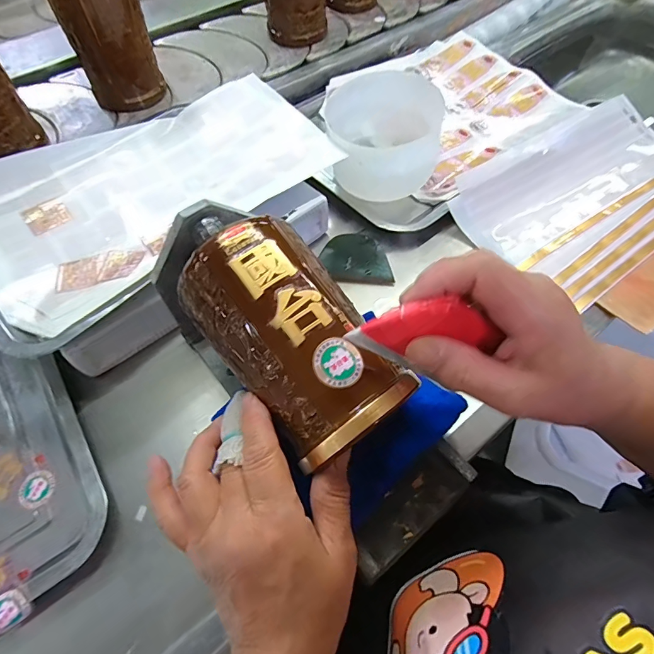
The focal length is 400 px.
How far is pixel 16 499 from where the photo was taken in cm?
30.7

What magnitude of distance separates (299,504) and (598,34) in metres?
1.084

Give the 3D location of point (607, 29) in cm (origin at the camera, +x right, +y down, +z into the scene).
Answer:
(56.6, -60.0, 81.3)

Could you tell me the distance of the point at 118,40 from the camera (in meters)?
0.459

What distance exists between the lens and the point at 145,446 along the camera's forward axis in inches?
13.73

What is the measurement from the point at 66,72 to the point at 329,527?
67.1cm

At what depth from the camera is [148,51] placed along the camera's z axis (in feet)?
1.601

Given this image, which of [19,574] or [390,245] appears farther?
[390,245]

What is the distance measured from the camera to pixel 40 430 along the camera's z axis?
1.077ft

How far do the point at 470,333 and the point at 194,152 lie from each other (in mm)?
366

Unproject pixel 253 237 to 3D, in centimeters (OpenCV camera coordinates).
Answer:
(-4.4, -5.3, 24.1)

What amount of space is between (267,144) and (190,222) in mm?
183

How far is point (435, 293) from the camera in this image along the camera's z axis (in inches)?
7.62

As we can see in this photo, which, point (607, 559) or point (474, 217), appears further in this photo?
point (474, 217)

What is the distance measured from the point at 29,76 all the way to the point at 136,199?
34.1 centimetres

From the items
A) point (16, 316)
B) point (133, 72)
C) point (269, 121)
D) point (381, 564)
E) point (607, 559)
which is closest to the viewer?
point (607, 559)

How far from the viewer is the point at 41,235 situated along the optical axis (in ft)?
1.234

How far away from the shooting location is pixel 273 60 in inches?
22.93

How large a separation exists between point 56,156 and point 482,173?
0.456 metres

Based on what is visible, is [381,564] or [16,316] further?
[16,316]

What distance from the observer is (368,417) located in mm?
225

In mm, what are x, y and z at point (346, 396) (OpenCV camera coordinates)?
(11, 41, 235)

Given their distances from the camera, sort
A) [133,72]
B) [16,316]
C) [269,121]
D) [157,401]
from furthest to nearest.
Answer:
1. [133,72]
2. [269,121]
3. [157,401]
4. [16,316]
